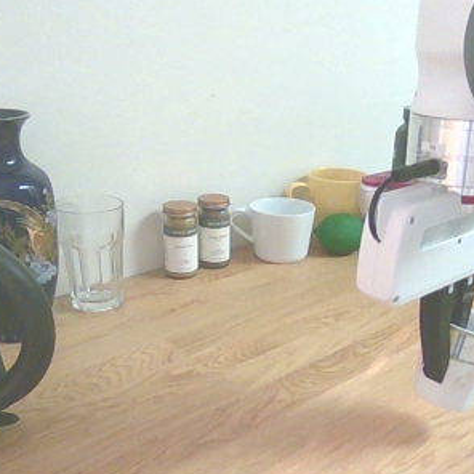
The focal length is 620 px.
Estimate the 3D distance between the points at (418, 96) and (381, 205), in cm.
9.2
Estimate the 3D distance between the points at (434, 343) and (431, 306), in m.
0.036
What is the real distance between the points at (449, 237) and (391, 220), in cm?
6.3
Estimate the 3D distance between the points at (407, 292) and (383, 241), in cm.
4.4
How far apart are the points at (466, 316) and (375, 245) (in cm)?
14.2
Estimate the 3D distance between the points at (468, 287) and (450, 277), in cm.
4.3
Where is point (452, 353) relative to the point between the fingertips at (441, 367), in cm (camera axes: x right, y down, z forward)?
0.7, -1.4, -1.2
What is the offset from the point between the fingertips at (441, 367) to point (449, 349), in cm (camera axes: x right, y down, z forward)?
0.1, -1.7, -2.2
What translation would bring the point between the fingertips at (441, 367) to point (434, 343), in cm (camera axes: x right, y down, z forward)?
-1.1, -2.3, -2.1
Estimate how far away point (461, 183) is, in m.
0.440
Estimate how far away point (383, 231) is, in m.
0.428
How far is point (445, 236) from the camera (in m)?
0.458
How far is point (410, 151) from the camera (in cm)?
46.4
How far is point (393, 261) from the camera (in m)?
0.427
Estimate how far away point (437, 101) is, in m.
0.430
